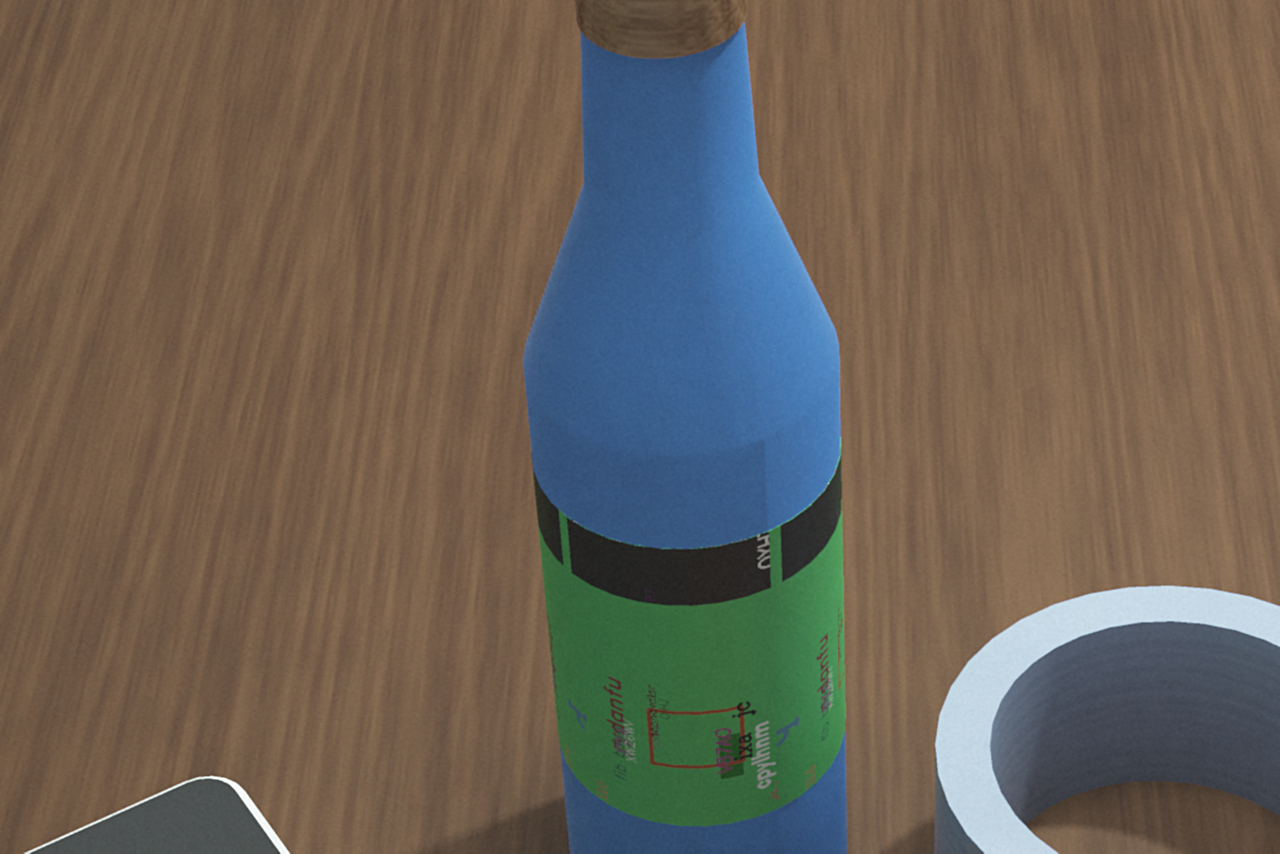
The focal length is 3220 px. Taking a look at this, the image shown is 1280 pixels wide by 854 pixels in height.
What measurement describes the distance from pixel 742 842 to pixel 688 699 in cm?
4.3

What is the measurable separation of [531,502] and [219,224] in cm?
15.1

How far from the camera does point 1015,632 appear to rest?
0.677 metres

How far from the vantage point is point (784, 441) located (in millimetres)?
594

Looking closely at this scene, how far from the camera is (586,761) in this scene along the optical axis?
654mm

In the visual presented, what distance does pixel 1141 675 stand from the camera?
68.7cm

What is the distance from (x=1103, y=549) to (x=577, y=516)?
0.658 feet

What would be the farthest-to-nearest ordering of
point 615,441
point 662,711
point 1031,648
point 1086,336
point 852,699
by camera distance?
1. point 1086,336
2. point 852,699
3. point 1031,648
4. point 662,711
5. point 615,441

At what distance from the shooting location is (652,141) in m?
0.562

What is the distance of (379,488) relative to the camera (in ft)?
2.618

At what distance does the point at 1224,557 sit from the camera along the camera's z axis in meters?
0.762

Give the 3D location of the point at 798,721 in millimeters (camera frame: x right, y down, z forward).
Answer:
(32, 59, 641)

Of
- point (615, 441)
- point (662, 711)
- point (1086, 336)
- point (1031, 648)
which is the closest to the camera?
point (615, 441)

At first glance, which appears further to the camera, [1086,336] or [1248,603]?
[1086,336]

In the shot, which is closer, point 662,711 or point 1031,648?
point 662,711

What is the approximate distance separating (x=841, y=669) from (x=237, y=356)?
9.74 inches

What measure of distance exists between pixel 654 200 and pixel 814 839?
0.163 m

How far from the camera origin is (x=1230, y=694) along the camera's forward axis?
0.686 metres

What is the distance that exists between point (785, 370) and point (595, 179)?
0.051 m

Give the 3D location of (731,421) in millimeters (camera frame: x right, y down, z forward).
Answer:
(17, -1, 587)

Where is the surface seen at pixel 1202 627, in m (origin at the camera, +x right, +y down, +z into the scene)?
(0.118, 0.042, 0.677)

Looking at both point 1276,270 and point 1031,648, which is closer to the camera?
point 1031,648

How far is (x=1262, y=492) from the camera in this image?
0.780m
